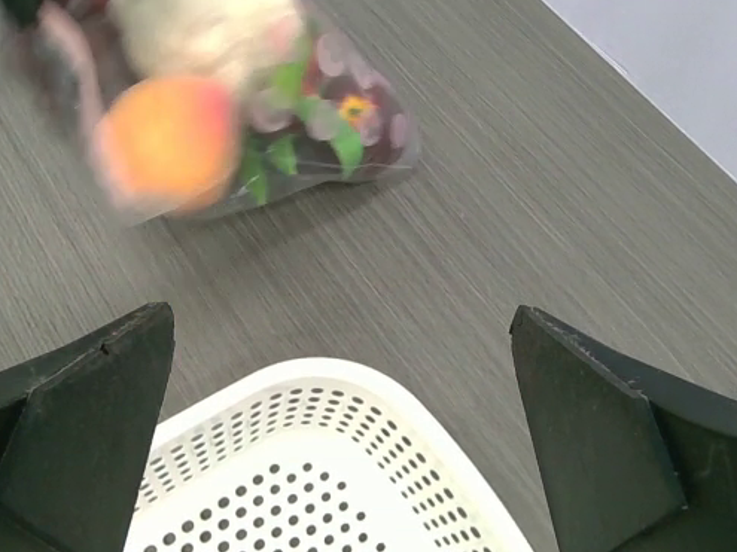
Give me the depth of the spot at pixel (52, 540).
~9.1 centimetres
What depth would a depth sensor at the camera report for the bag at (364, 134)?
~40.6 centimetres
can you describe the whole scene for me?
a white basket with rows of holes sits at the bottom, between two dark gripper fingers, and it looks empty from what's in view. past it, at the top left, there's a shiny see-through bag or pouch printed with fruit, green leaves and a small orange flower. they're on a grey surface with fine streaks, and a pale area shows in the top right corner.
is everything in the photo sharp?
no, the colorful item at the top left is partly blurred, while the basket looks fairly clear.
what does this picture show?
a gripper's two dark fingers over a grey streaky surface, with a white basket full of holes below and a colorful printed plastic bag or pouch at the top left.
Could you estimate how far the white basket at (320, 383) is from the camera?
~32.3 centimetres
